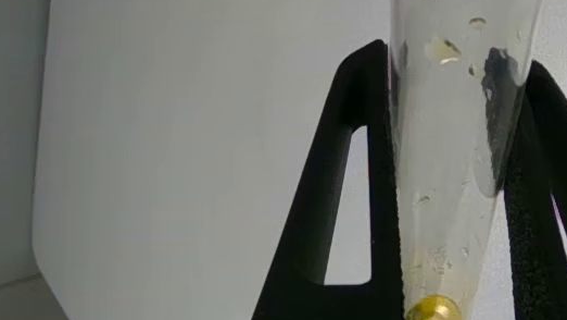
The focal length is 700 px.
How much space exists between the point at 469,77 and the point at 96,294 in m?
0.526

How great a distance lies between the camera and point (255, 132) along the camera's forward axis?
369 millimetres

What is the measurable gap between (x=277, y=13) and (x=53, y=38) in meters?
0.282

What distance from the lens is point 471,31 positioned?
0.309 ft

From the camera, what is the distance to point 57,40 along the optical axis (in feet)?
1.822

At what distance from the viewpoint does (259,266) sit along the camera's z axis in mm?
389

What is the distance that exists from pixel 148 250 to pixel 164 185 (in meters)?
0.061

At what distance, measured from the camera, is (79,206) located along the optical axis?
58.0cm

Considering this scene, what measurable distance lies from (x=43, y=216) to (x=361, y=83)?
0.573 metres

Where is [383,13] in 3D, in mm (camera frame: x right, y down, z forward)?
(41, -59, 279)

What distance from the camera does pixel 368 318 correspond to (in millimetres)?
79

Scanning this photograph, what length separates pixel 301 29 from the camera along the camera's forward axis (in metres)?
0.324

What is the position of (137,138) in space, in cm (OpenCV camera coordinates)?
(-9.3, -1.5, 47.9)

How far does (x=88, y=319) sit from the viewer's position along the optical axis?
61.2cm

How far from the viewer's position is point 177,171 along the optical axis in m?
0.444

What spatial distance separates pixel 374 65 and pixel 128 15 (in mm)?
360

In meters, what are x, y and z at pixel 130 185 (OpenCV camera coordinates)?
(-0.101, 0.016, 0.498)

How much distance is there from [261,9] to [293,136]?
0.065m
